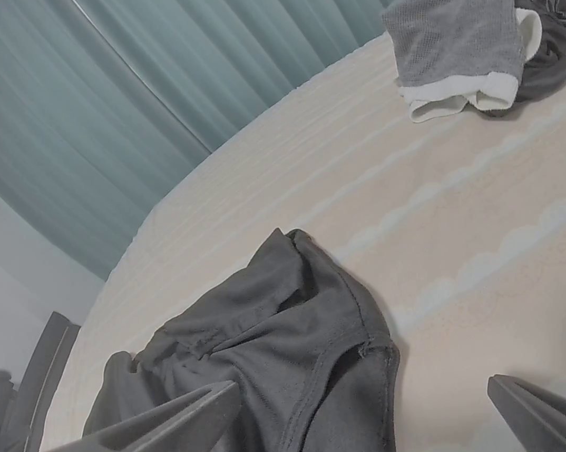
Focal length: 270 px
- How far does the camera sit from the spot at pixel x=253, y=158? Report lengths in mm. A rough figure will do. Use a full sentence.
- The camera is separated from the spot at pixel x=253, y=158 by 613 mm.
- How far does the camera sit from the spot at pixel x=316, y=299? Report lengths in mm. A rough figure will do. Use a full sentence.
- The camera is separated from the spot at pixel x=316, y=299 by 177 mm.
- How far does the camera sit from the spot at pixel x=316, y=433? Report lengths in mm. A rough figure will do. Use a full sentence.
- The camera is separated from the spot at pixel x=316, y=433 by 115 mm.
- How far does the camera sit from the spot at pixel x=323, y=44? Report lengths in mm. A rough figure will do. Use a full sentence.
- The camera is separated from the spot at pixel x=323, y=44 by 1231 mm.
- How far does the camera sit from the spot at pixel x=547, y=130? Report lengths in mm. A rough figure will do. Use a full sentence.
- The camera is separated from the spot at pixel x=547, y=130 by 135 mm.
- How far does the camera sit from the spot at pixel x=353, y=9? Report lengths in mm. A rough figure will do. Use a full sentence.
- The camera is separated from the spot at pixel x=353, y=9 by 1114 mm.
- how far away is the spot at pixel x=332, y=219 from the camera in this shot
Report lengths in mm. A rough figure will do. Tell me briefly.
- The depth of the spot at pixel x=332, y=219 is 243 mm.
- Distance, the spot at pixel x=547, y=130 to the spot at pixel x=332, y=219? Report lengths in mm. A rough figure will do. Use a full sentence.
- The estimated distance from the spot at pixel x=332, y=219 to the spot at pixel x=547, y=130 is 194 mm.
